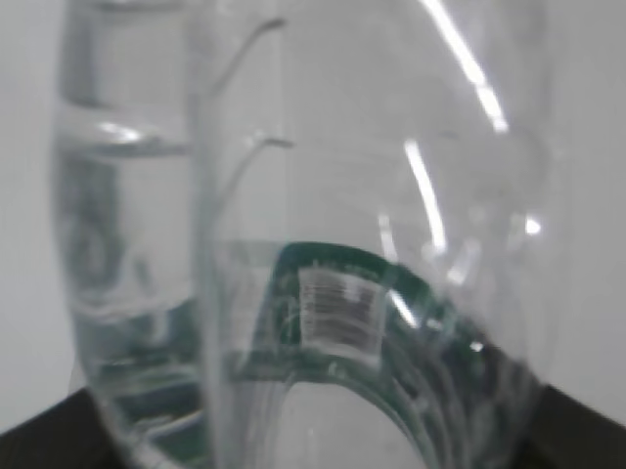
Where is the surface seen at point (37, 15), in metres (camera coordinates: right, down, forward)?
(-0.222, -0.162, 0.387)

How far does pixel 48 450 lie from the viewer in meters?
0.062

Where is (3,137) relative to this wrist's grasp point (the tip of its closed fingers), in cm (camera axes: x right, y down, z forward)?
(-22.2, -8.3, 22.5)

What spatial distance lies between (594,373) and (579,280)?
0.203ft

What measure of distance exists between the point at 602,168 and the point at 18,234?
0.423m

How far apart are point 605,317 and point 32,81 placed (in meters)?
0.455

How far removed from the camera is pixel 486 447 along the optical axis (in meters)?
0.076

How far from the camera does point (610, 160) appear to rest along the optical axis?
329 millimetres

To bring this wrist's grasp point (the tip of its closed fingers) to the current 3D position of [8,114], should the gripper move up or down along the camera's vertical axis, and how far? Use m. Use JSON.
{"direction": "up", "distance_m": 0.100}

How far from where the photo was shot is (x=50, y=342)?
413 mm

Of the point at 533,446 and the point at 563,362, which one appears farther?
the point at 563,362

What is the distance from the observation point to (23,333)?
1.227 feet

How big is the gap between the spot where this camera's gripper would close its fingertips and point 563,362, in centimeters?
27.1

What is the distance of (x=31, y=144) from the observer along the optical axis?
1.251 ft

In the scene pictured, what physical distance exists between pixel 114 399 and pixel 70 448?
1.5cm

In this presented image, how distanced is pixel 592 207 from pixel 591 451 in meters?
0.311

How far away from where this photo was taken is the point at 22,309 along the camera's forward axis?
0.372 m

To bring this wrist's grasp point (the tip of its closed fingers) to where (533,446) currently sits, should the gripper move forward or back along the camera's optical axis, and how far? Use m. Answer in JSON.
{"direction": "back", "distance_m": 0.059}

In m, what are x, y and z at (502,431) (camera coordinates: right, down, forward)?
(0.028, 0.032, 0.072)

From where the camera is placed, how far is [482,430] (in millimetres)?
79

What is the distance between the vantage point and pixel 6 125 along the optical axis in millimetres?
350

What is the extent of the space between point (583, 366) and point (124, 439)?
0.334 m

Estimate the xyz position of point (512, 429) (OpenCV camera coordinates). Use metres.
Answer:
(0.028, 0.031, 0.070)
